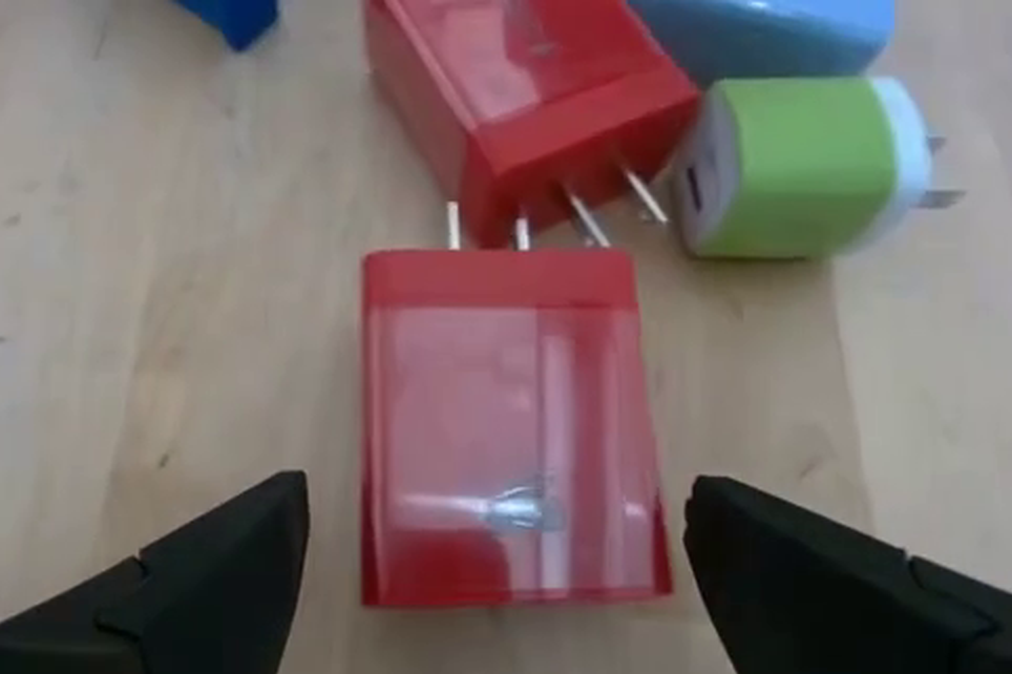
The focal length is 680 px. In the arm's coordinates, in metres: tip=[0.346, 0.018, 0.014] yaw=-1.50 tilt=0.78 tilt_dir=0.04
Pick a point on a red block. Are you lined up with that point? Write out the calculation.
Red block: at (517, 427)
Where the gripper would land, going straight down: (494, 498)
Offset right in the picture ≈ 0.001 m
Offset up in the picture ≈ 0.006 m
Picture right, in the arm's axes = (cos(yaw), sin(yaw)) = (cos(-1.50), sin(-1.50)) = (0.071, -0.997)
Picture up, in the arm's axes = (-sin(yaw), cos(yaw)) = (0.997, 0.071)
Move = offset right · picture right + offset up · picture up = 0.001 · (0.071, -0.997) + 0.006 · (0.997, 0.071) = (0.006, -0.001) m
Target = tip + move = (0.346, 0.018) + (0.006, -0.001) = (0.352, 0.017) m
Distance to move = √(0.006² + (-0.001)²) = 0.006 m
Lined up (within 0.02 m)? 0.006 < 0.02, so yes
